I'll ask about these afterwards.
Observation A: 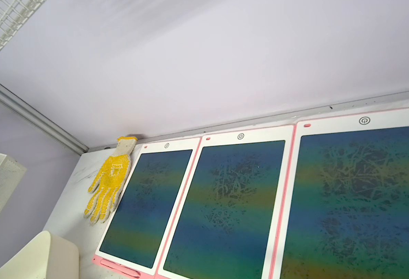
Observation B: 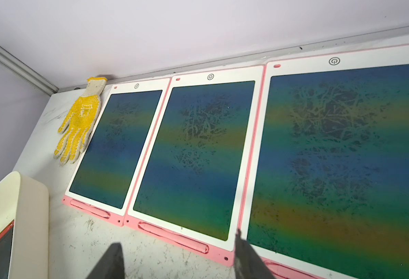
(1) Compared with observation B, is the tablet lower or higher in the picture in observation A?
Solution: lower
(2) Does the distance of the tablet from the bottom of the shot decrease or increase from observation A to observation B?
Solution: increase
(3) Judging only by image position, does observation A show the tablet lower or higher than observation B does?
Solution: lower
